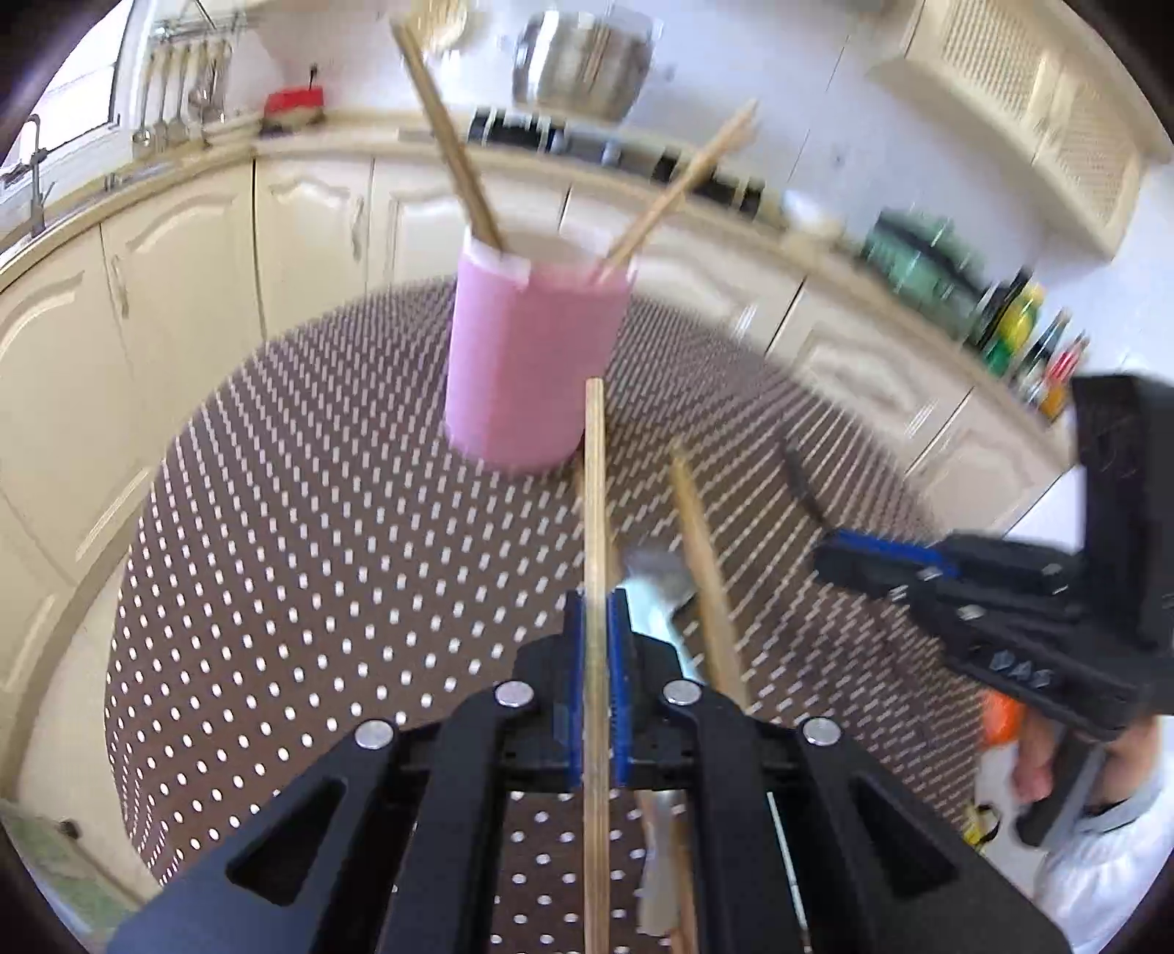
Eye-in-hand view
**Question:** What would you say the width of the pink utensil holder is?
1) 9 centimetres 2) 7 centimetres 3) 13 centimetres
**Answer:** 2) 7 centimetres

**Question:** i need the depth for the pink utensil holder
1) 9 centimetres 2) 6 centimetres 3) 15 centimetres
**Answer:** 3) 15 centimetres

